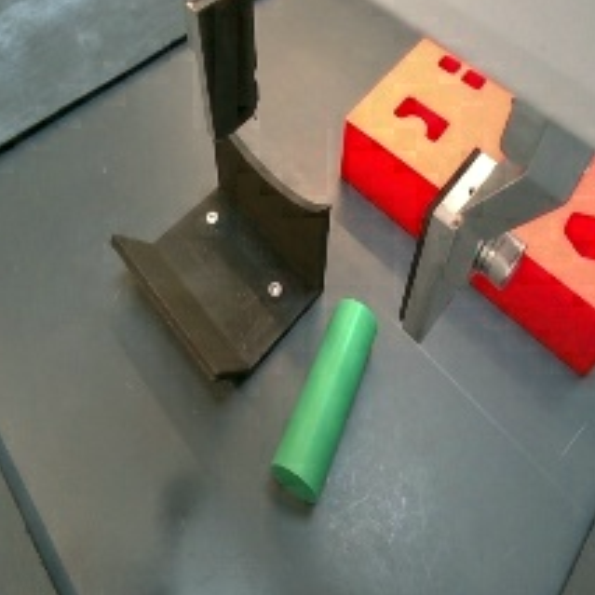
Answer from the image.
Estimate the distance from the camera to pixel <90, 353>. (in inches)
Answer:
12.4 inches.
So is pixel <48, 479> further from the camera than 20 inches, would you say? Answer yes or no.
Answer:
No.
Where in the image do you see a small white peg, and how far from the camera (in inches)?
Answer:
Not visible.
Where in the image do you see the smooth green peg, and how far from the camera (in inches)?
Answer:
<325, 398>, 10.7 inches
Where in the image can you see any fixture?
Answer:
<227, 263>
